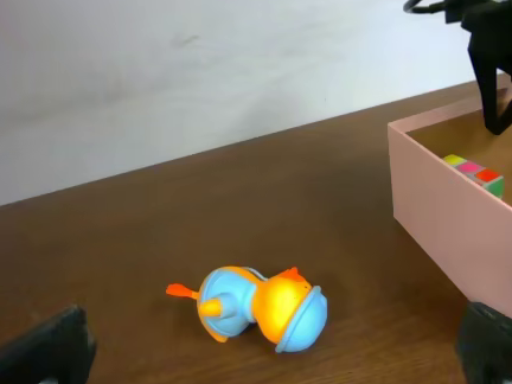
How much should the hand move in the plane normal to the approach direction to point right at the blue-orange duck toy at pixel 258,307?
Left by 1.4 centimeters / down by 12.1 centimeters

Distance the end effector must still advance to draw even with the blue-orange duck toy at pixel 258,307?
13.6 centimeters

